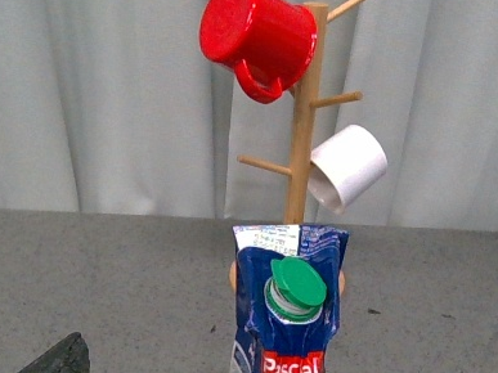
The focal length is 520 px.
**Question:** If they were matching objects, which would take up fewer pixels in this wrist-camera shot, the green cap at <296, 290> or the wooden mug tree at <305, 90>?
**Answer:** the wooden mug tree

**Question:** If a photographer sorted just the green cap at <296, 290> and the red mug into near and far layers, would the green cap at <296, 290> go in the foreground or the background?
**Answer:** the foreground

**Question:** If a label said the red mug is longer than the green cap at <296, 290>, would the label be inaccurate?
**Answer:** no

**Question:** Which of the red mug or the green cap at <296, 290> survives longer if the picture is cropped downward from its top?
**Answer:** the green cap

